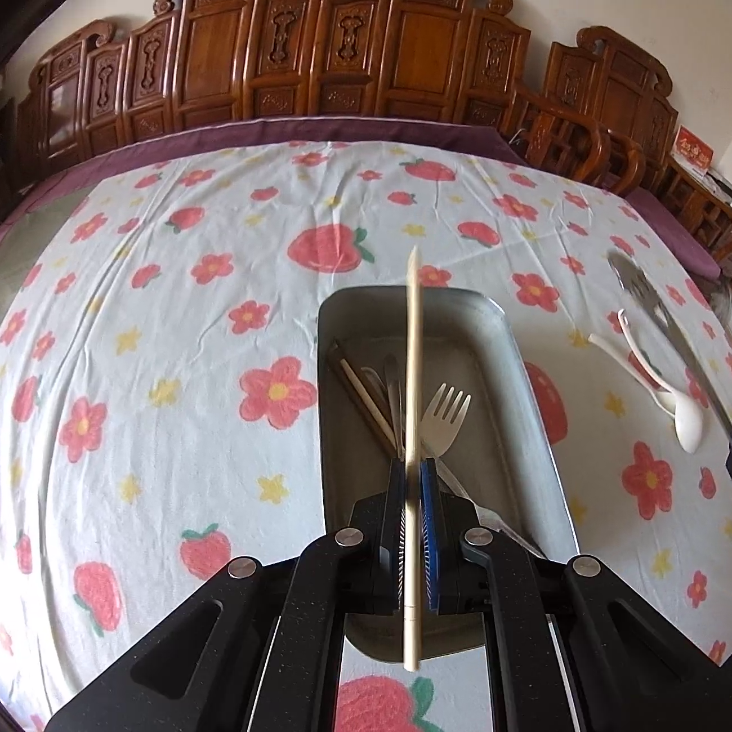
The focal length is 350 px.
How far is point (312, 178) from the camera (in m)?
0.380
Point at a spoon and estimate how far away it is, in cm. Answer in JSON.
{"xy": [687, 413], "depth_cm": 26.2}
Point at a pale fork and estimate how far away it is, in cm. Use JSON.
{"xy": [443, 418], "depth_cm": 22.2}
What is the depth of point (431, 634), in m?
0.159
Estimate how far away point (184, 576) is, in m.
0.149
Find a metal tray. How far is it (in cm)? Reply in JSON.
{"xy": [499, 456], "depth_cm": 23.0}
